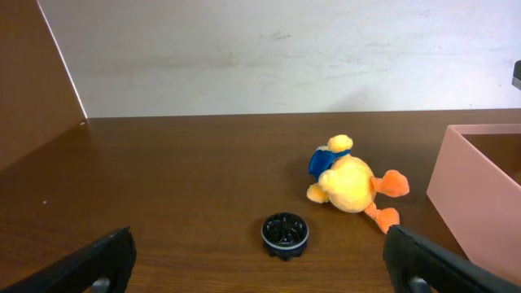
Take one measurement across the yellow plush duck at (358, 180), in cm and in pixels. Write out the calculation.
Actual size ≈ 10.7 cm
Edges: (312, 160), (394, 196)
Size in pixels = √((394 − 312)² + (196 − 160)²) = 90 px
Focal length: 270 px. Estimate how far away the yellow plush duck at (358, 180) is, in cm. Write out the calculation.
Depth = focal length × actual size / size in pixels = 270 × 10.7 / 90 = 32.1 cm
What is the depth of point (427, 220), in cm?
31.6
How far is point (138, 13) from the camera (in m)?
0.546
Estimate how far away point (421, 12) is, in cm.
49.1
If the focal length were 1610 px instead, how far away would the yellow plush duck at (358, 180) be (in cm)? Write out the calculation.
Depth = focal length × actual size / size in pixels = 1610 × 10.7 / 90 = 191.4 cm
